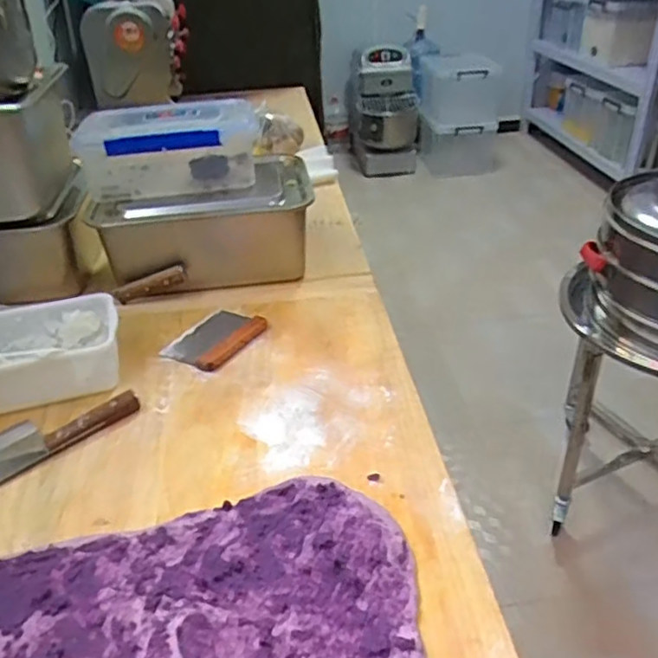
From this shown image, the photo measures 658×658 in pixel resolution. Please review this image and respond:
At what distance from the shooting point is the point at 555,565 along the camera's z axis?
1551 millimetres

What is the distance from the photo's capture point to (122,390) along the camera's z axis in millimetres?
877

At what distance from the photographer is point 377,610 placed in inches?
22.81

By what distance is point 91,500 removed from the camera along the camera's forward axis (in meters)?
0.714

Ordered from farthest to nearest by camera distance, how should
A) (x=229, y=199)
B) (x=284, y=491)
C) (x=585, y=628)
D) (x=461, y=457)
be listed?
(x=461, y=457)
(x=585, y=628)
(x=229, y=199)
(x=284, y=491)

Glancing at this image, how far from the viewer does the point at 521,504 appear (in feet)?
5.805

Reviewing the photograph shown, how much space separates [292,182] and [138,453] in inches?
23.39

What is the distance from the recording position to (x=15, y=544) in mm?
672

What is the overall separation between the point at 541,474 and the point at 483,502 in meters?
0.270

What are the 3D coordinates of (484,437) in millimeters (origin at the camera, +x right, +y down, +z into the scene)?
(483, 337, 1917)

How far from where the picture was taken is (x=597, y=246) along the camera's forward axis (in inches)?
55.08

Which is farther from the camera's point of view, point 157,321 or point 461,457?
point 461,457

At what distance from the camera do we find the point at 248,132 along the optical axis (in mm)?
1089

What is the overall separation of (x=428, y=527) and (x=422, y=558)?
1.46 inches

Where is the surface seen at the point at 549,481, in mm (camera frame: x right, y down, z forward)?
(686, 476, 1922)

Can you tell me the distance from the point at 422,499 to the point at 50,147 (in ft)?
2.922

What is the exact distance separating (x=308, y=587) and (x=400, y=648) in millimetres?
106

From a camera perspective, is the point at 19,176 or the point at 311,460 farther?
the point at 19,176

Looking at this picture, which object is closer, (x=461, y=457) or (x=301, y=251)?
(x=301, y=251)

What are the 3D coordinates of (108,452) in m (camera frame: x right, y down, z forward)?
(-0.279, 0.156, 0.781)

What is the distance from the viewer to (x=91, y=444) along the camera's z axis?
0.796 metres

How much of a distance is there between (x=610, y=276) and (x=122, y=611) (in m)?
1.202

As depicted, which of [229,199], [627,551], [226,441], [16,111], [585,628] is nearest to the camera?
[226,441]
